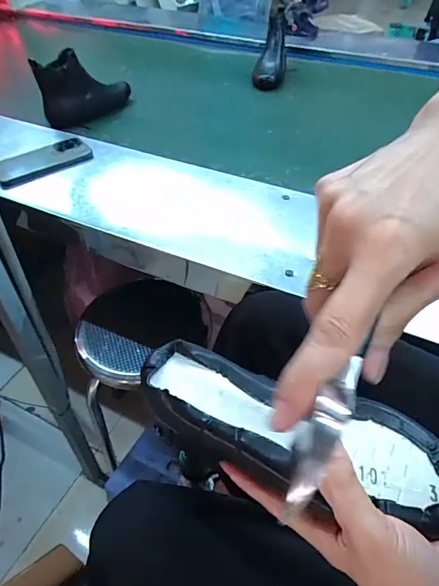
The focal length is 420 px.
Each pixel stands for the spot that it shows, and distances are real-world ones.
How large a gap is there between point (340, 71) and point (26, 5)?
1248mm

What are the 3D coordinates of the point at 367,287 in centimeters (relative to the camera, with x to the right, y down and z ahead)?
(5.9, -0.2, 16.7)

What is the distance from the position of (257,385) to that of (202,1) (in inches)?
73.74

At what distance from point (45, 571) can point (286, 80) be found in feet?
4.01

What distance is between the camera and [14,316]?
2.177ft

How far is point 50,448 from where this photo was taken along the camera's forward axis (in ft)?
3.92

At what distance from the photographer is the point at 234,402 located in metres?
0.29

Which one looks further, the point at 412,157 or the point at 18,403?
the point at 18,403

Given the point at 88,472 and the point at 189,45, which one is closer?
the point at 88,472

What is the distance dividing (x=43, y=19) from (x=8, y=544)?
1.74 m

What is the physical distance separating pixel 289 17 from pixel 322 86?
0.28m

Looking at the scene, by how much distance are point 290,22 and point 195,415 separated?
1339 mm

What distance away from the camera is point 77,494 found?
1.11 m

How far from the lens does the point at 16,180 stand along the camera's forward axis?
2.479 ft

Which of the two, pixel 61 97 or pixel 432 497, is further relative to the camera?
pixel 61 97

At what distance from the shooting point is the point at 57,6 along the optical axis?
163.2 cm

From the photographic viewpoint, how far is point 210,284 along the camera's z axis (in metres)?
0.59

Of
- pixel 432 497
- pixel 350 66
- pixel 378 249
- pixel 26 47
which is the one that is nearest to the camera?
pixel 378 249

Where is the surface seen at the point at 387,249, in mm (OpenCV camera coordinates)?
(67, -17, 167)

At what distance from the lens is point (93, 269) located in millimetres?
1005

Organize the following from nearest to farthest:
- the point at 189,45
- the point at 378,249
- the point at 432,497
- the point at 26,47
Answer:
the point at 378,249 < the point at 432,497 < the point at 189,45 < the point at 26,47

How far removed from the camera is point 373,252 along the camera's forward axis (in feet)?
0.55

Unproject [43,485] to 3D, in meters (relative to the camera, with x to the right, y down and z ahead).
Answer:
(-0.476, 0.519, 1.127)
